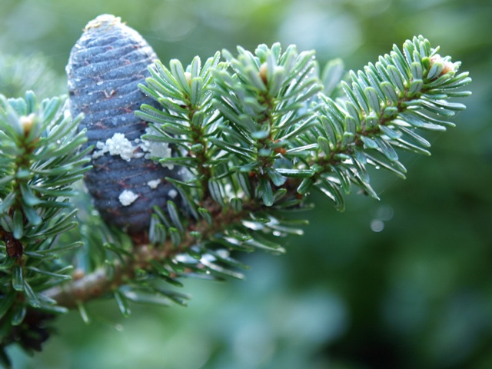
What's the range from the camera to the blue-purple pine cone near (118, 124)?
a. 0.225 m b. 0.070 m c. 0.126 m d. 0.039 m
a.

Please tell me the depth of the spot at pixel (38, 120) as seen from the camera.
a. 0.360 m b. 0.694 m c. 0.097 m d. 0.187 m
d.

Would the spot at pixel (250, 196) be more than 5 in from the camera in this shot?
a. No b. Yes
b.

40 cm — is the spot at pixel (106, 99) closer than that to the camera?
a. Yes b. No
a.

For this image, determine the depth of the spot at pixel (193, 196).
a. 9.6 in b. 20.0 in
a.

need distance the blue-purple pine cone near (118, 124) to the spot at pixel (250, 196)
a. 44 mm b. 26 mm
a.

